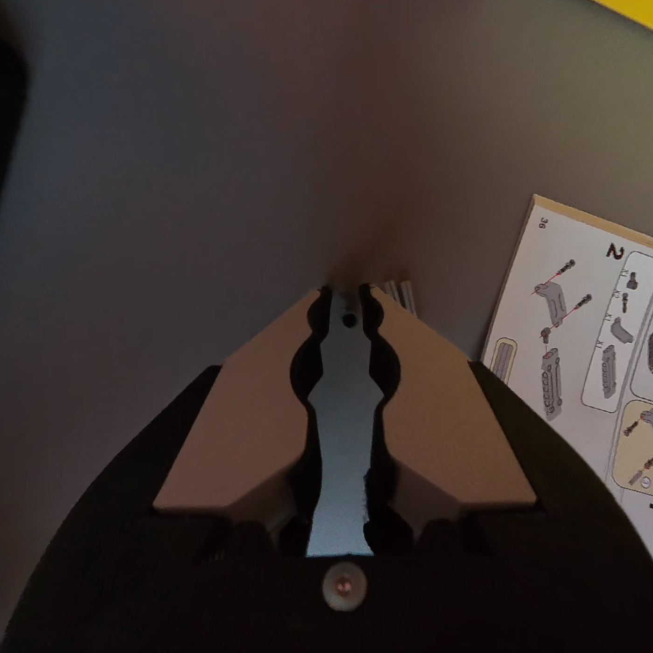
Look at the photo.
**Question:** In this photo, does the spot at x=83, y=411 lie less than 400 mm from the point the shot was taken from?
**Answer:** Yes.

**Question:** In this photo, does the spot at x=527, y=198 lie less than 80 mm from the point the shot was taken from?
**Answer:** No.

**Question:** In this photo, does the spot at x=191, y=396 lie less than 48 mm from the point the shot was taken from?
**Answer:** No.

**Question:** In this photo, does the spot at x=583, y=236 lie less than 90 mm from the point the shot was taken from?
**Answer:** No.

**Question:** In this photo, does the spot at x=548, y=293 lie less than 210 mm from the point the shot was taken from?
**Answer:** Yes.

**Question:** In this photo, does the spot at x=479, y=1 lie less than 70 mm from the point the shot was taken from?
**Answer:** No.

